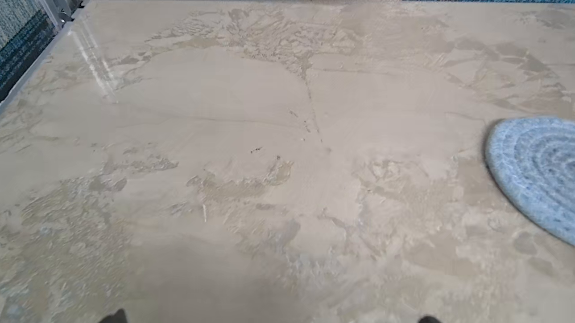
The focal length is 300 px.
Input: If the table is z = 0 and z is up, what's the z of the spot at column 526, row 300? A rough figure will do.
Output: 0 cm
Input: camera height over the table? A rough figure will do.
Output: 17 cm
